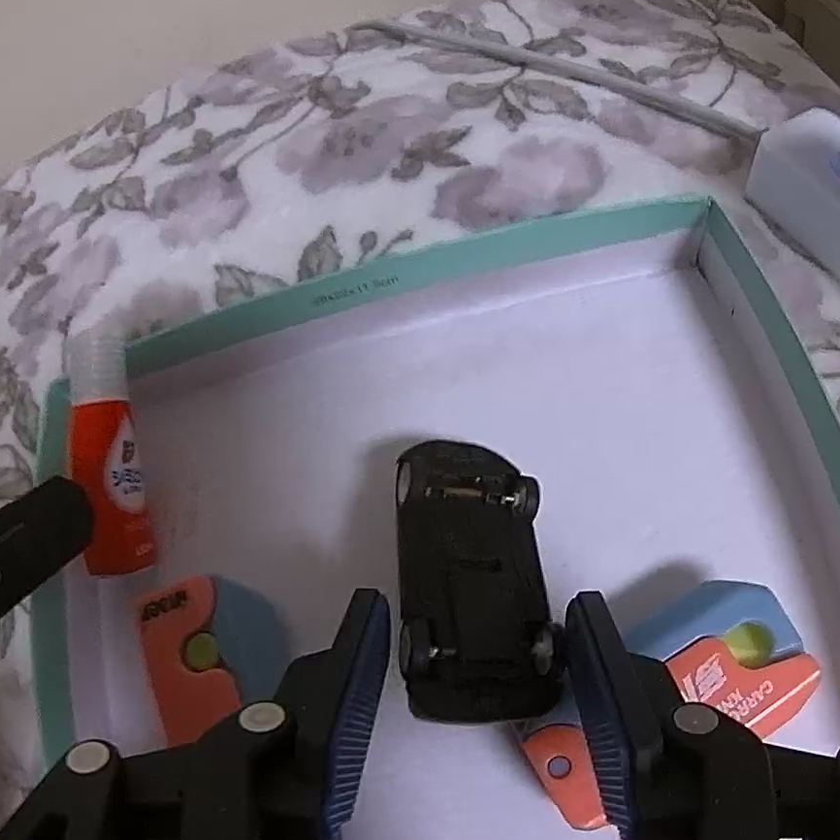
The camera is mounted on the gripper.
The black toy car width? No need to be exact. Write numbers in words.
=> three centimetres
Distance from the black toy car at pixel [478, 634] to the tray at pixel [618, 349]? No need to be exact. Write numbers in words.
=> ten centimetres
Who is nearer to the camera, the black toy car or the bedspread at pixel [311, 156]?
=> the black toy car
